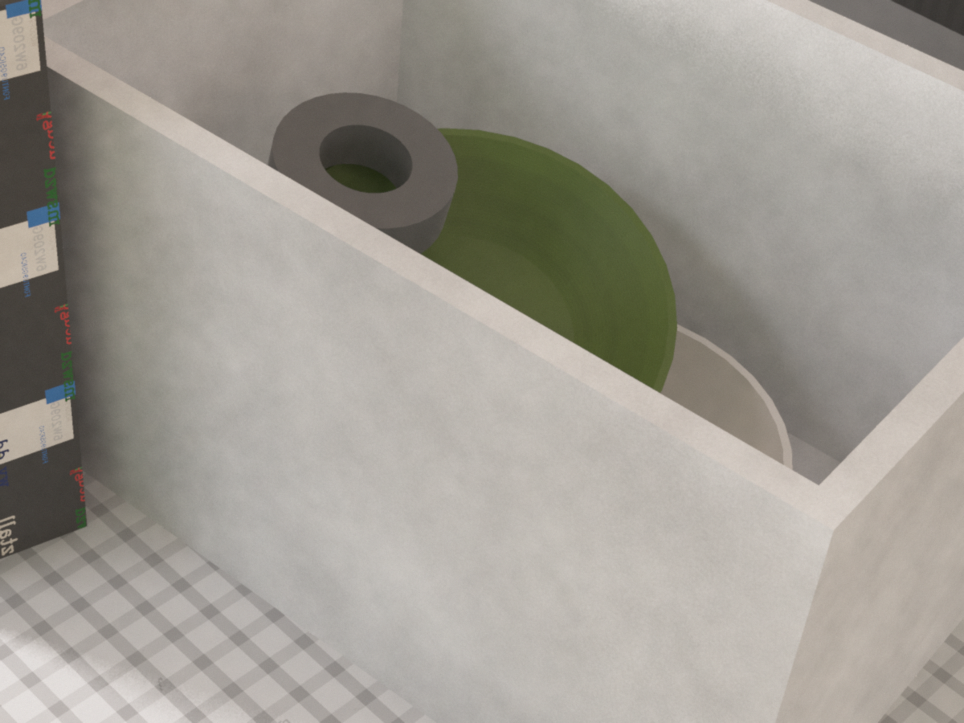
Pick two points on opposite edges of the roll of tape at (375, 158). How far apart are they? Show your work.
Actual size ≈ 6.4 cm
Edges: (291, 109), (450, 202)
Size in pixels = √((450 - 291)² + (202 - 109)²) = 184 px
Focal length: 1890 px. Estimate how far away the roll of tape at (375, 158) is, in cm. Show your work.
Depth = focal length × actual size / size in pixels = 1890 × 6.4 / 184 = 65.7 cm
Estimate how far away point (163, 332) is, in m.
0.59
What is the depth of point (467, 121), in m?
0.74
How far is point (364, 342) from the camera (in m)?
0.52
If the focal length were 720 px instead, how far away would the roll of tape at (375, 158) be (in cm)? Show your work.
Depth = focal length × actual size / size in pixels = 720 × 6.4 / 184 = 25.0 cm
